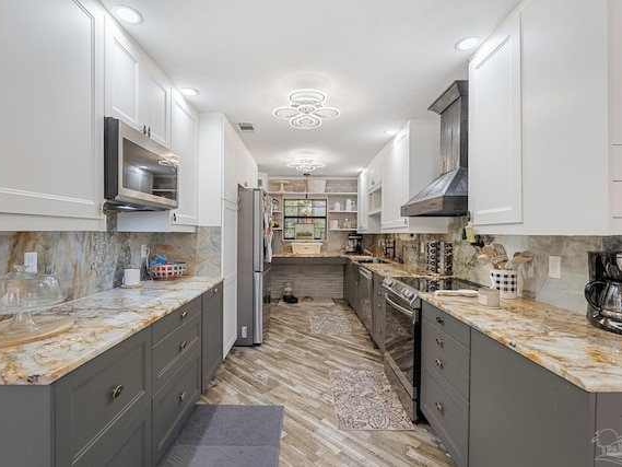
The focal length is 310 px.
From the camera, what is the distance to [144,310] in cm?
166

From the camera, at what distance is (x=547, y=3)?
4.68ft

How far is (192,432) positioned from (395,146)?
11.1ft

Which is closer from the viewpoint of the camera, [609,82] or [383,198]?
[609,82]

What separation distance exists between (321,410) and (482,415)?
1234 mm

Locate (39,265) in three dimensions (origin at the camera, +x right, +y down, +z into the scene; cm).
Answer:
(-142, 17, 161)

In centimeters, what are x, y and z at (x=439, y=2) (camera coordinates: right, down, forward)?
(65, -116, 160)

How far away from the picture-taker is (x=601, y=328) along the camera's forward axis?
4.46 ft

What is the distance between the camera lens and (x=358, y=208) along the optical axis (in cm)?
616

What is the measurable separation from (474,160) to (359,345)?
2.50 metres

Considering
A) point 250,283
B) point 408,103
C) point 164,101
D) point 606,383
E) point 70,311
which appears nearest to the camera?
point 606,383

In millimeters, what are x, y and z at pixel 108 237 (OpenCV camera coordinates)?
(-1480, 32, 2268)

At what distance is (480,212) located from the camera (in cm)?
203

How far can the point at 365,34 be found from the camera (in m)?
1.83

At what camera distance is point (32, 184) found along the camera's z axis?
3.83 feet

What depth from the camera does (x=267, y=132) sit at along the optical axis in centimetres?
362

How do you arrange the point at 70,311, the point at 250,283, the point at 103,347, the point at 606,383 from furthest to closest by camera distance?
the point at 250,283, the point at 70,311, the point at 103,347, the point at 606,383

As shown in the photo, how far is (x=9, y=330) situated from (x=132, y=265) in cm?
144

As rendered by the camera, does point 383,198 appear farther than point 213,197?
Yes

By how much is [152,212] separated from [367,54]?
185 cm

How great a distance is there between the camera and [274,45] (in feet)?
6.39

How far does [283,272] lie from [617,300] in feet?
17.4

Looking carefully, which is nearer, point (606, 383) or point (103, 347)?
point (606, 383)
